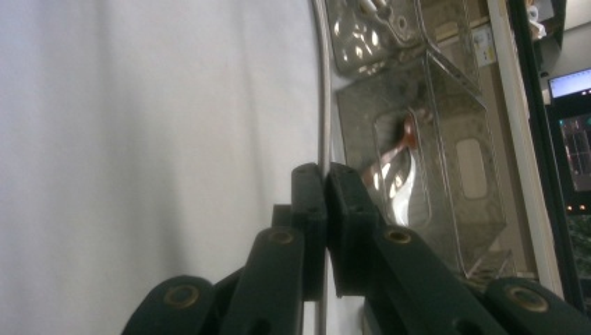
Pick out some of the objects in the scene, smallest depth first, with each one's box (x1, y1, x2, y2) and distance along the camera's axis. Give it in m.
- clear plastic container: [337, 50, 506, 275]; 0.206 m
- clear plastic container: [326, 0, 478, 88]; 0.238 m

